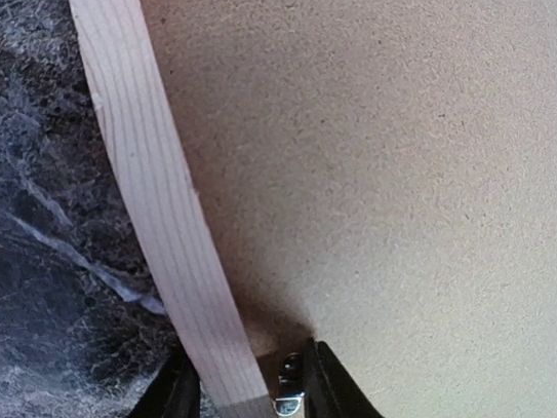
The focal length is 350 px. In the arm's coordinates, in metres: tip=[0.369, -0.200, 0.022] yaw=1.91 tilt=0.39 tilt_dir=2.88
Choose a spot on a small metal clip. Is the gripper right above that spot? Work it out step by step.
Small metal clip: at (288, 388)
Spot straight below the gripper: (251, 359)
Gap right in the picture ~ 0.013 m
Gap up in the picture ~ -0.018 m
Picture right, in the arm's axes = (cos(yaw), sin(yaw)) = (cos(1.91), sin(1.91)) = (-0.333, 0.943)
Picture up, in the arm's axes = (-sin(yaw), cos(yaw)) = (-0.943, -0.333)
Move = gap right * picture right + gap up * picture up = 0.013 * (-0.333, 0.943) + (-0.018) * (-0.943, -0.333) = (0.013, 0.018) m
Goal = tip + move = (0.369, -0.200) + (0.013, 0.018) = (0.382, -0.182) m
Length of the move = sqrt(0.013**2 + 0.018**2) = 0.022 m
Lined up (within 0.02 m)? 0.022 >= 0.02, so no
